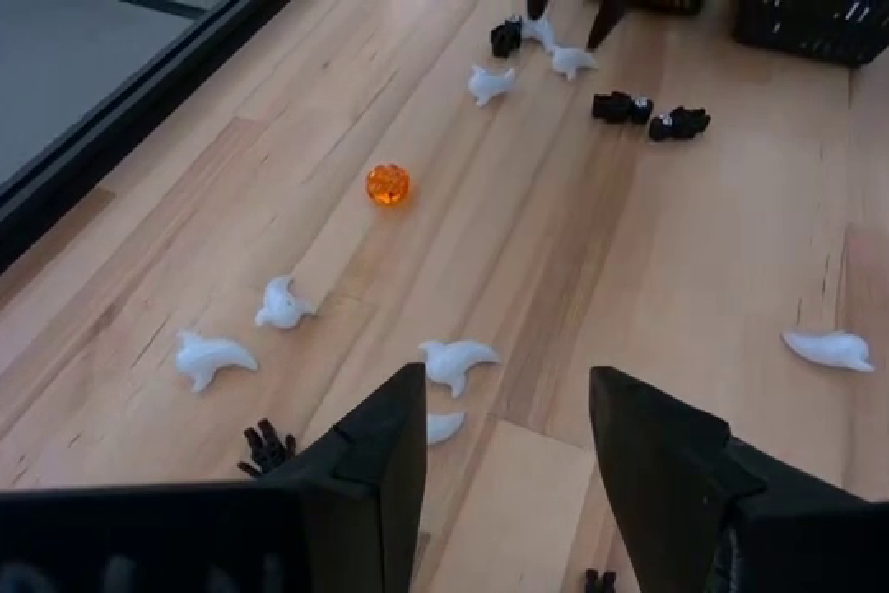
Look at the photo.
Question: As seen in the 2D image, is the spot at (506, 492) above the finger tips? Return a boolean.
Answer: False

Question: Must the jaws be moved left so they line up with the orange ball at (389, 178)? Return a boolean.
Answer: True

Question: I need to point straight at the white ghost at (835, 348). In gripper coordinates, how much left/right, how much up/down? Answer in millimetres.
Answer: right: 144, down: 43

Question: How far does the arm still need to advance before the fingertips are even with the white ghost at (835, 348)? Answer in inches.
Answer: 4.5

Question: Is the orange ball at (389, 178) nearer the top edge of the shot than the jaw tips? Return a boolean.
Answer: True

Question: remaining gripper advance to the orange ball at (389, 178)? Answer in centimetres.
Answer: 18.7

